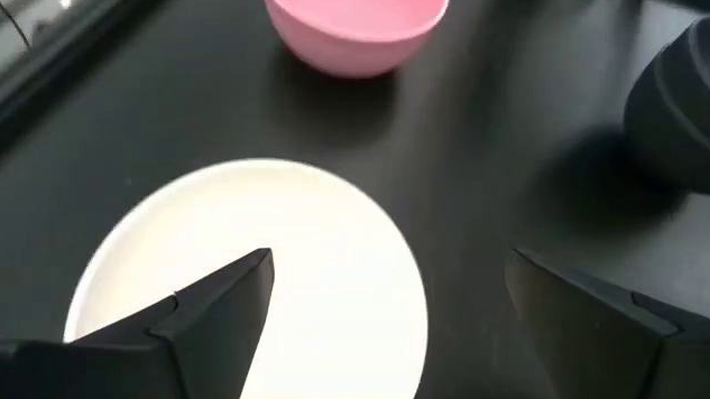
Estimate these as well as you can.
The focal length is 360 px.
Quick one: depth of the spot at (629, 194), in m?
0.323
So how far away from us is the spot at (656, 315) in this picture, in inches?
2.5
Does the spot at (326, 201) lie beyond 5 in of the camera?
yes
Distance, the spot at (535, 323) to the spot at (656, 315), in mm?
31
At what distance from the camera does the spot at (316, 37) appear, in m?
0.266
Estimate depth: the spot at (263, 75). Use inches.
12.0
